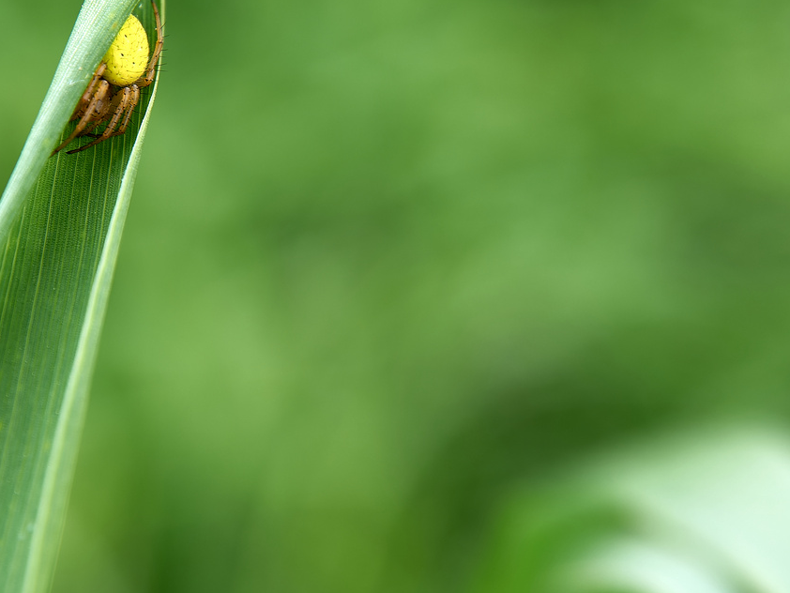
**Question:** Can you tell how far the spider is from the camera? Answer in centimetres. A rough figure will do.
**Answer:** 8

